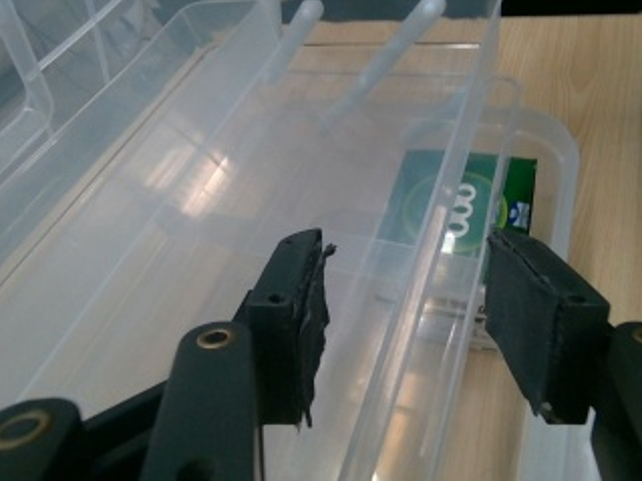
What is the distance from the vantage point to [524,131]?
334mm

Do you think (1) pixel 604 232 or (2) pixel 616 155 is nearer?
(1) pixel 604 232

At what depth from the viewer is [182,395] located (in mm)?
66

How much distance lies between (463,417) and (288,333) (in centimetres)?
19.9

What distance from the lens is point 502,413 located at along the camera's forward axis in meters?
0.232

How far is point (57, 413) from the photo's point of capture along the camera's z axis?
0.066 m

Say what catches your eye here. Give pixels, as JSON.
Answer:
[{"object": "thin clear wall", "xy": [417, 288]}]

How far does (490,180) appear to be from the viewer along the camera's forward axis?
24.0cm

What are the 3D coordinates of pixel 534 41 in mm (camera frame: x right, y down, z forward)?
(207, -194, 404)

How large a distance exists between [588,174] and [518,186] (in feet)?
0.386

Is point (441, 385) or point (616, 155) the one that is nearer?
point (441, 385)

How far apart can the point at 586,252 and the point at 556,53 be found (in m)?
0.222

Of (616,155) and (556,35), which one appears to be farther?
(556,35)

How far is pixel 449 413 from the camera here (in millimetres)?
240

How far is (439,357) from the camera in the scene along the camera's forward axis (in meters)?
0.259

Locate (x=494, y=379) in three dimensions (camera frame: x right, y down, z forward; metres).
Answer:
(0.100, 0.080, 0.243)

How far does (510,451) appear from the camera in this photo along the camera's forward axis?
0.723 ft
